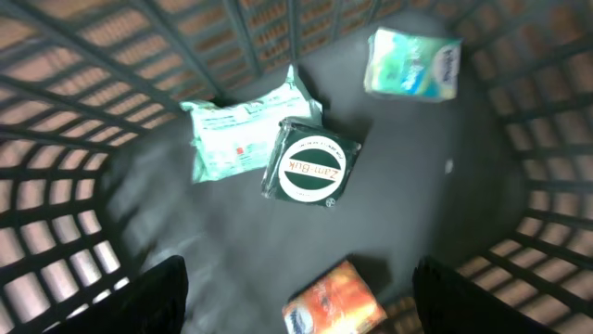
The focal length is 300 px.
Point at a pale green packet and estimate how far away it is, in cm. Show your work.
Location: (235, 130)
Opposite edges: (193, 144), (317, 103)
Apparent size = √((317 - 193)² + (144 - 103)²) = 131 px
Actual size ≈ 10.6 cm
Depth = focal length × actual size / apparent size = 300 × 10.6 / 131 = 24.3 cm
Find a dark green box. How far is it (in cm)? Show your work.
Location: (313, 154)
Opposite edges: (271, 155), (346, 179)
Apparent size = √((346 - 271)² + (179 - 155)²) = 79 px
Actual size ≈ 6.4 cm
Depth = focal length × actual size / apparent size = 300 × 6.4 / 79 = 24.3 cm
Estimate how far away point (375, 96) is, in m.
0.266
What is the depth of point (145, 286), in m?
0.075
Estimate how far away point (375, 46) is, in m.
0.243
